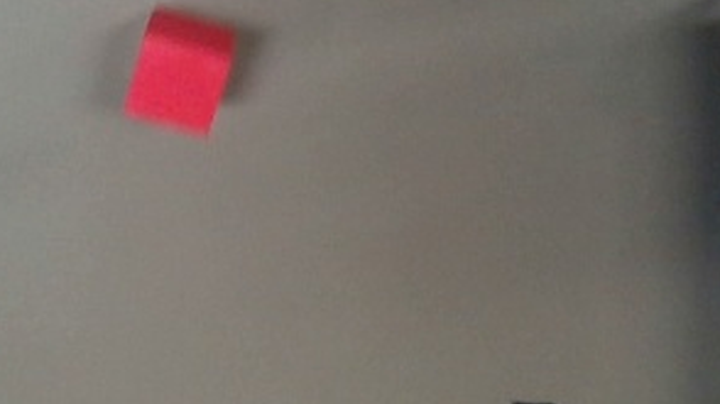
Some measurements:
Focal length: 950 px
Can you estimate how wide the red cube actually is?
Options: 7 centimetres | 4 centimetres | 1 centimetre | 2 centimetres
4 centimetres

